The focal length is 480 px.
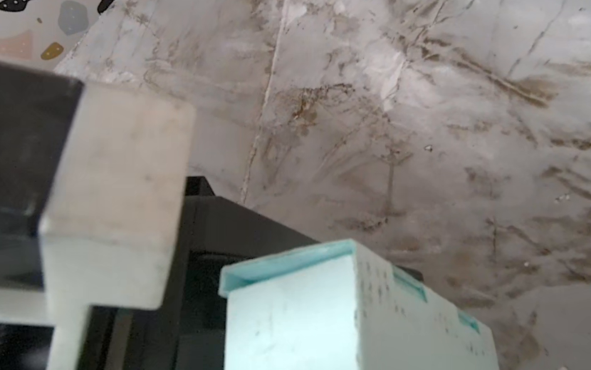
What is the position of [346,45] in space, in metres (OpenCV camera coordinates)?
(0.032, -0.079, 0.284)

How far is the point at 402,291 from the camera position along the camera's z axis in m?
0.12

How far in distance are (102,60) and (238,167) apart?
0.852 feet

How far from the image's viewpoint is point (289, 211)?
0.26 meters

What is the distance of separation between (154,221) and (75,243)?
0.037ft

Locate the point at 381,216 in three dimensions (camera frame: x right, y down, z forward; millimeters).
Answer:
(42, 14, 224)

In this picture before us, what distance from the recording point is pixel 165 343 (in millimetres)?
141

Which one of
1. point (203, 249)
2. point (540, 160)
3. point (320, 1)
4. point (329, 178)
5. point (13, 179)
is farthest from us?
point (320, 1)

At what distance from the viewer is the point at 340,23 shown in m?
0.29

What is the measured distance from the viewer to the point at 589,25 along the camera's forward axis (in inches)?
7.66

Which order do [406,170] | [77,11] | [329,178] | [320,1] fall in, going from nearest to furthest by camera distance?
[406,170], [329,178], [320,1], [77,11]

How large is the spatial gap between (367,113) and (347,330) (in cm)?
17.1

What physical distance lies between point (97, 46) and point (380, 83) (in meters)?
0.36

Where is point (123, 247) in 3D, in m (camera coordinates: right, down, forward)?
(-0.026, 0.009, 0.078)

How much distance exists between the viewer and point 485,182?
0.20m

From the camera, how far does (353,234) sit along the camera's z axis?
230mm

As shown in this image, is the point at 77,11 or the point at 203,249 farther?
the point at 77,11

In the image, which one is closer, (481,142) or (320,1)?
(481,142)

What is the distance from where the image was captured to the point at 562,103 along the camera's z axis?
18.9 centimetres

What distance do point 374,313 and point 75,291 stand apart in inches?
2.22

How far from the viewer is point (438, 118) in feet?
0.74

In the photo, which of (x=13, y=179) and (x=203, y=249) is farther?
(x=203, y=249)

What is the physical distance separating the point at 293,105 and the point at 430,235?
124mm
